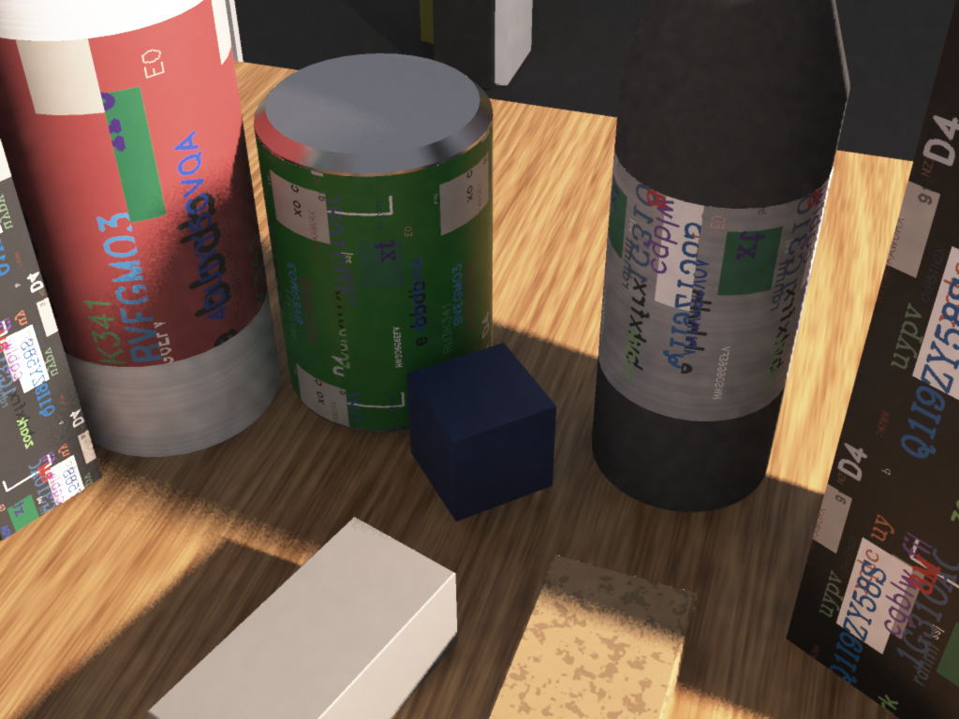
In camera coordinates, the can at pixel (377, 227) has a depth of 34.6cm.
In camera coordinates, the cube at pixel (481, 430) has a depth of 35.4cm.
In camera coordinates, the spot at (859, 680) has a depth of 32.1cm.
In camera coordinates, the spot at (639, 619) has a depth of 31.8cm.
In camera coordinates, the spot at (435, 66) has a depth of 37.7cm.
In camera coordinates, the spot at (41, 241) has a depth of 34.5cm.
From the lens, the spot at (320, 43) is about 212.7cm away.
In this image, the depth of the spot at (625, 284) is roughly 33.6cm.
